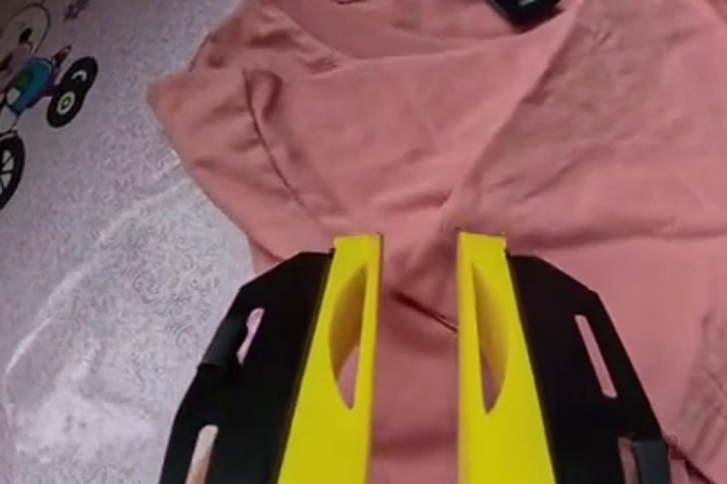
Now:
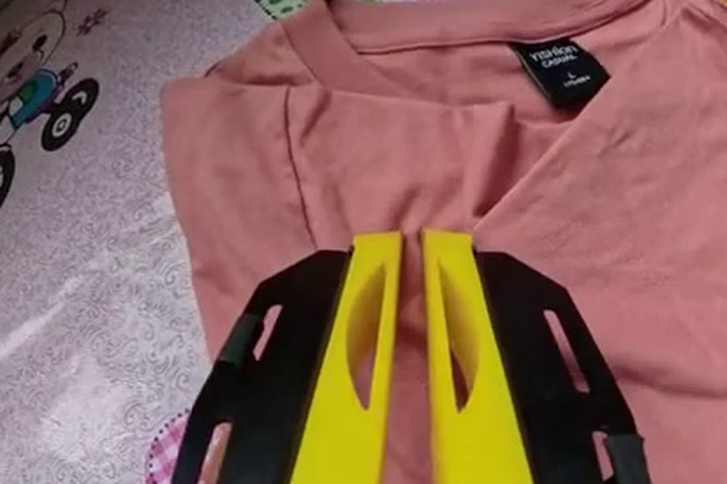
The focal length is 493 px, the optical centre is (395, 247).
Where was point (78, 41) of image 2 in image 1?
[66, 27]
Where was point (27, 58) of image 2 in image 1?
[15, 51]
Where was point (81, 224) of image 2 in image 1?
[105, 184]
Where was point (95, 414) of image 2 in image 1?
[147, 346]
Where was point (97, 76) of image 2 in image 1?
[93, 54]
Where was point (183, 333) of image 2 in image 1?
[221, 255]
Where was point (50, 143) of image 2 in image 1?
[57, 120]
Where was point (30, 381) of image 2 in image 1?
[77, 334]
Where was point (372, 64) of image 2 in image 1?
[353, 10]
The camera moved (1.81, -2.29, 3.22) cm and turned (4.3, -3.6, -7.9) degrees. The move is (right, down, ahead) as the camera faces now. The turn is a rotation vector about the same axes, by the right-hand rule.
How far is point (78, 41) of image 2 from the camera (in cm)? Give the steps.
Same point in image 1: (66, 27)
Lens distortion: too large to triangulate
Estimated depth: about 24.9 cm
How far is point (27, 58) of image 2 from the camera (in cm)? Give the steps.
Same point in image 1: (15, 51)
Lens distortion: too large to triangulate
Estimated depth: about 25.7 cm
